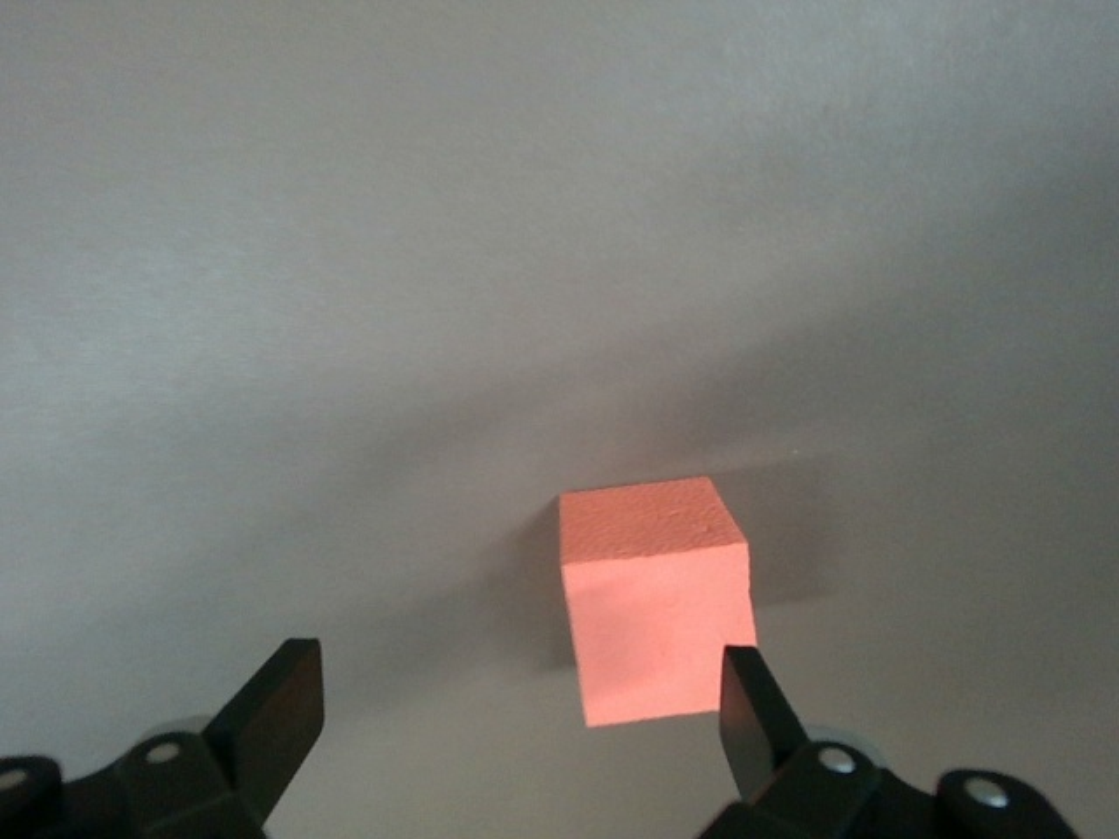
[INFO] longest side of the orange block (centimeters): 7.9
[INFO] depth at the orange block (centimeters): 20.9
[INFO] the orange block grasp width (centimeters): 5.6
